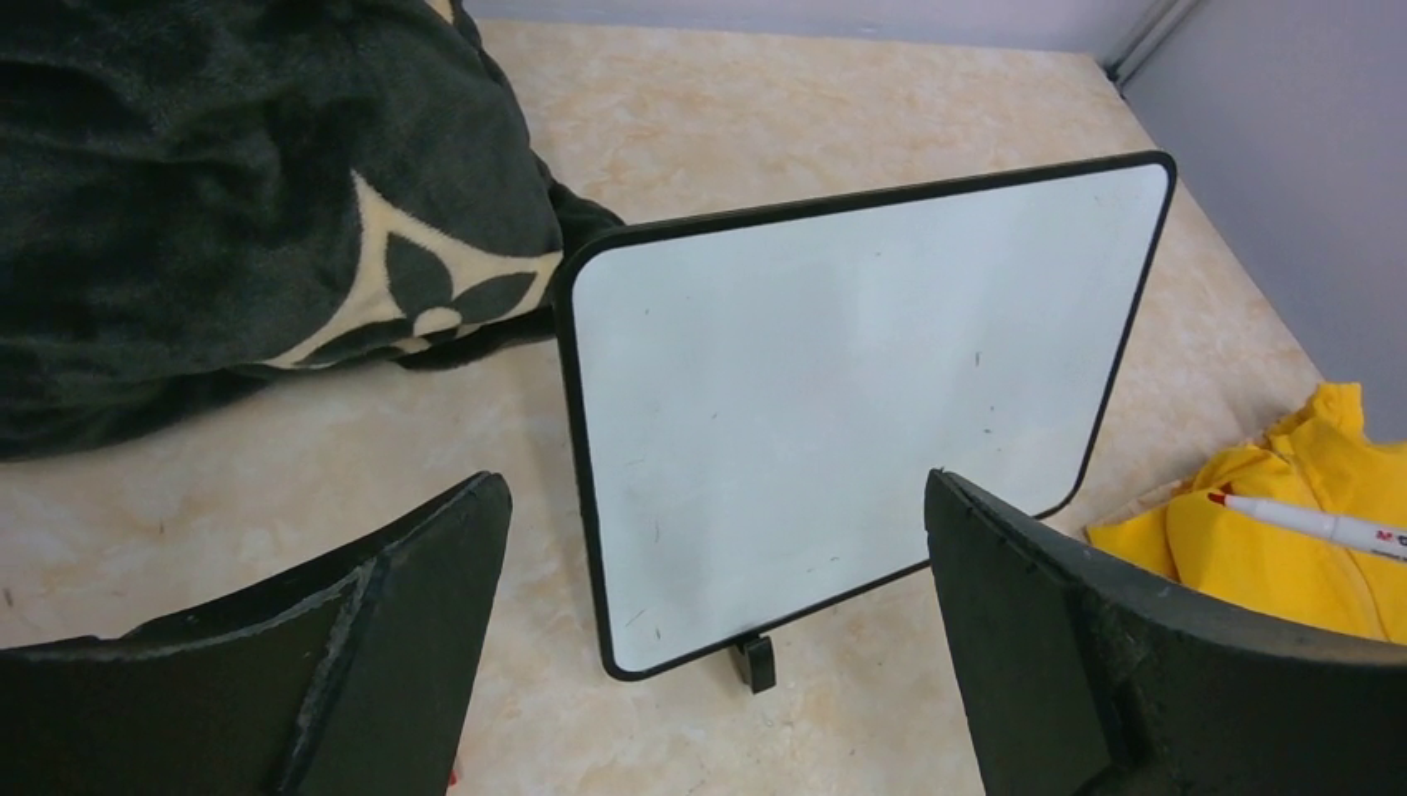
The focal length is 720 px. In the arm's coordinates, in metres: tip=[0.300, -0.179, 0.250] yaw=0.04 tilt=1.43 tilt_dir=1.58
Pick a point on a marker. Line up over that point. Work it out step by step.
Marker: at (1351, 531)
Spot straight below the gripper: (591, 688)
Error right in the image ≈ 0.214 m
Error up in the image ≈ 0.021 m
Image right, in the arm's axes = (cos(yaw), sin(yaw)) = (cos(0.04), sin(0.04)) = (0.999, 0.040)
Image up, in the arm's axes = (-sin(yaw), cos(yaw)) = (-0.040, 0.999)
Move = error right × image right + error up × image up = 0.214 × (0.999, 0.040) + 0.021 × (-0.040, 0.999) = (0.213, 0.030) m
New position = tip + move = (0.300, -0.179) + (0.213, 0.030) = (0.513, -0.149) m
Length of the move = √(0.213² + 0.030²) = 0.215 m
Already lined up (within 0.02 m)? 0.215 ≥ 0.02, so no
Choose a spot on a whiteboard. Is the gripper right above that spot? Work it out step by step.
Whiteboard: at (828, 347)
Spot straight below the gripper: (591, 688)
Error right in the image ≈ 0.067 m
Error up in the image ≈ 0.106 m
Image right, in the arm's axes = (cos(yaw), sin(yaw)) = (cos(0.04), sin(0.04)) = (0.999, 0.040)
Image up, in the arm's axes = (-sin(yaw), cos(yaw)) = (-0.040, 0.999)
Move = error right × image right + error up × image up = 0.067 × (0.999, 0.040) + 0.106 × (-0.040, 0.999) = (0.063, 0.109) m
New position = tip + move = (0.300, -0.179) + (0.063, 0.109) = (0.363, -0.070) m
Length of the move = √(0.063² + 0.109²) = 0.126 m
Lined up (within 0.02 m)? 0.126 ≥ 0.02, so no
